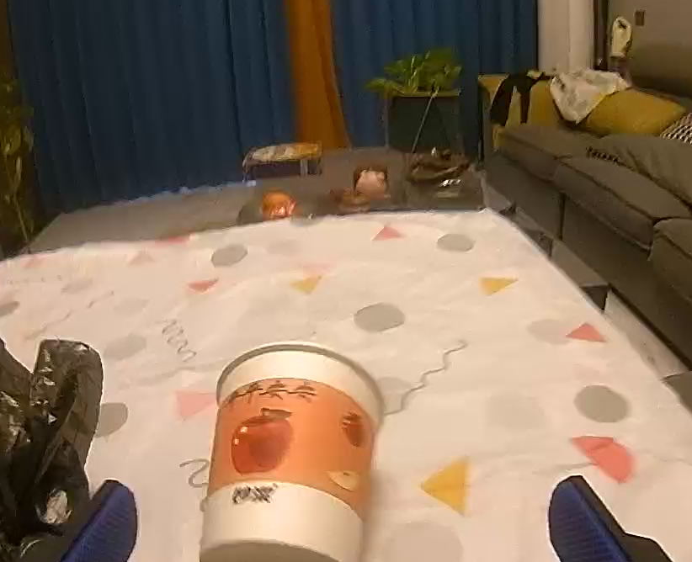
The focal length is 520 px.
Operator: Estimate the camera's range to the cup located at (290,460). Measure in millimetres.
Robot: Approximately 154 mm.
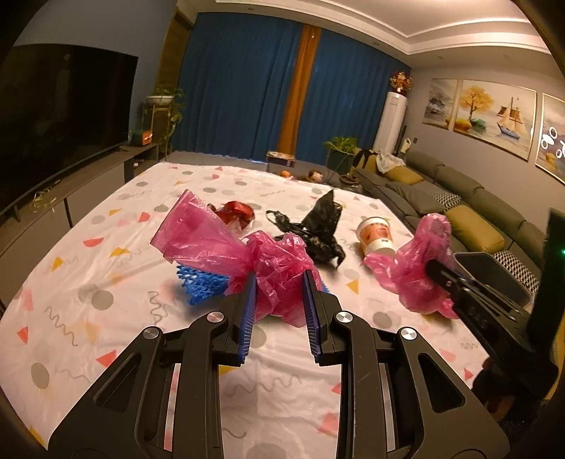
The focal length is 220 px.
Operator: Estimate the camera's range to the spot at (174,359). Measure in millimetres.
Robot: Approximately 60 mm.
